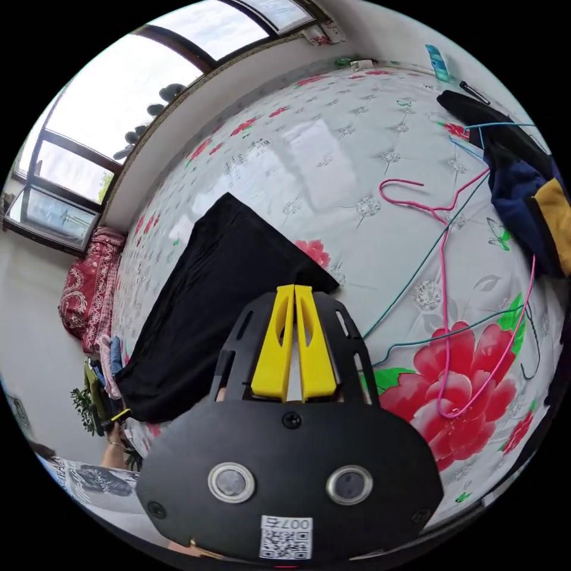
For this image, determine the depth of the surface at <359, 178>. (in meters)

approximately 0.231m

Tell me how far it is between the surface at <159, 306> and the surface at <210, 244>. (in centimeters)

approximately 27.0cm

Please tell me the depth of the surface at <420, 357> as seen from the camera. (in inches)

approximately 5.8in

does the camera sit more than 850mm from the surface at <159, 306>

nope

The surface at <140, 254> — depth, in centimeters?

approximately 77.4cm

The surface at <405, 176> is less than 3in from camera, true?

nope

